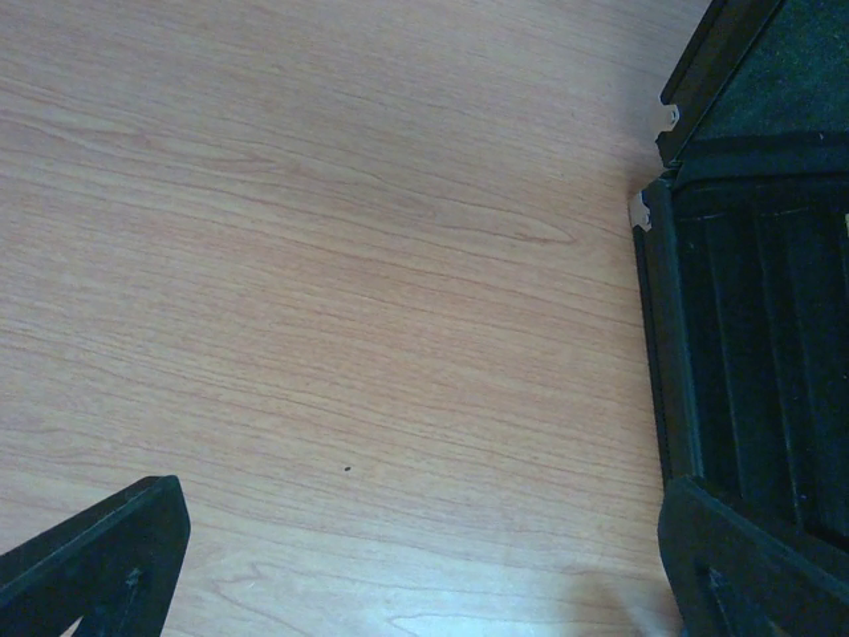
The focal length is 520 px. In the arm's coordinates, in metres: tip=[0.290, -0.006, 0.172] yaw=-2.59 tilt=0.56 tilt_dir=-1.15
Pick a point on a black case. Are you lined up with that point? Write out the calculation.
Black case: at (740, 228)
Going straight down, the gripper lands at: (396, 432)
Offset right in the picture ≈ 0.171 m
Offset up in the picture ≈ 0.100 m
Picture right, in the arm's axes = (cos(yaw), sin(yaw)) = (cos(-2.59), sin(-2.59)) = (-0.852, -0.524)
Picture up, in the arm's axes = (-sin(yaw), cos(yaw)) = (0.524, -0.852)
Move = offset right · picture right + offset up · picture up = 0.171 · (-0.852, -0.524) + 0.100 · (0.524, -0.852) = (-0.093, -0.175) m
Goal = tip + move = (0.290, -0.006) + (-0.093, -0.175) = (0.197, -0.181) m
Distance to move = √((-0.093)² + (-0.175)²) = 0.198 m
Lined up (within 0.02 m)? 0.198 ≥ 0.02, so no
